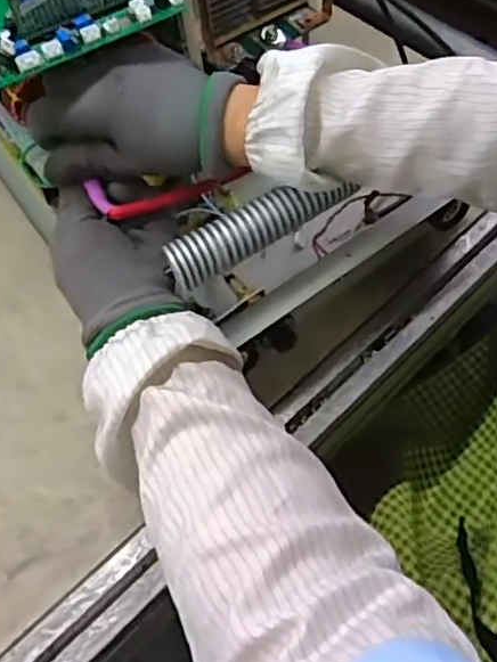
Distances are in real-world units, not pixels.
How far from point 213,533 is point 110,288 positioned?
0.163m

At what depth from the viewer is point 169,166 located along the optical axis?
1.418 feet

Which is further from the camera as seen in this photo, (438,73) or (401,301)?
(401,301)

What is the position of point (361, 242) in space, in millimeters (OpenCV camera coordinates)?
(85, -67, 489)

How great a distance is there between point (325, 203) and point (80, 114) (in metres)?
0.163

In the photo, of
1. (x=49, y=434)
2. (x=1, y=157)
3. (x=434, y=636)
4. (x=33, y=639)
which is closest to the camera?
(x=434, y=636)

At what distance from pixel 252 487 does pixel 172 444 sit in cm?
5.1

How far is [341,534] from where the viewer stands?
33.9 cm

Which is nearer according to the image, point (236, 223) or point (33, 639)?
point (236, 223)

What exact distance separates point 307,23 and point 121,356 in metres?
0.346

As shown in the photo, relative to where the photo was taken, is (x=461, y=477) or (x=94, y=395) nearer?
(x=94, y=395)

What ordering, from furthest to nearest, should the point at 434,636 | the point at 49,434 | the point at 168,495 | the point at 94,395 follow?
the point at 49,434 → the point at 94,395 → the point at 168,495 → the point at 434,636

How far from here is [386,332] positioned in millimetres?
548

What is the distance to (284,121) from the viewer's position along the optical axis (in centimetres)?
37.4

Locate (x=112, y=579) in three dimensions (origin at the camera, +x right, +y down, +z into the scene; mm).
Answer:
(-84, 155, 479)

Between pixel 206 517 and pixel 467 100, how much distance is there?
25.2cm

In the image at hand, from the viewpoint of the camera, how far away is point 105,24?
384 mm

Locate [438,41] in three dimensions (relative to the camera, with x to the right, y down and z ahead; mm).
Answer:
(231, -352, 757)

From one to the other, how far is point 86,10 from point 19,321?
0.904 ft

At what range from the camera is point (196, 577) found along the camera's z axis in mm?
331

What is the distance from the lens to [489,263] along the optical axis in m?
0.565

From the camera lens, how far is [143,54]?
1.385 ft

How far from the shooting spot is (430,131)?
0.356 meters
